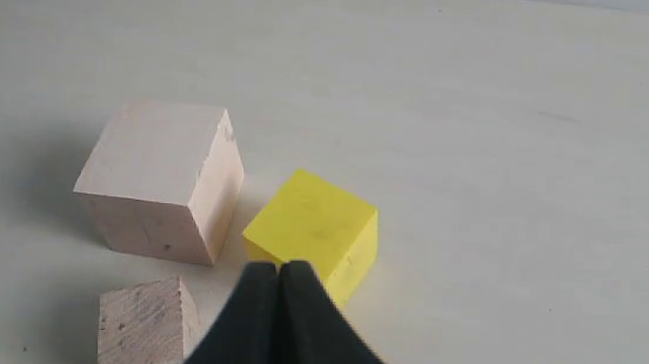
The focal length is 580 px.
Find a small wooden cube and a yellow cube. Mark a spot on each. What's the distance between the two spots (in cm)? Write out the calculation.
Small wooden cube: pixel (161, 177), depth ~ 35.8 cm
Yellow cube: pixel (315, 222), depth ~ 34.9 cm
Offset in the image plane ~ 9.8 cm
Depth offset = 35.8 - 34.9 = 0.9 cm
Distance = sqrt(offset in the image plane**2 + depth offset**2) = sqrt(9.8**2 + 0.9**2) = 9.8 cm
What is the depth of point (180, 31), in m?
0.58
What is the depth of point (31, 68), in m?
0.56
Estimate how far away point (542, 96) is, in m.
0.47
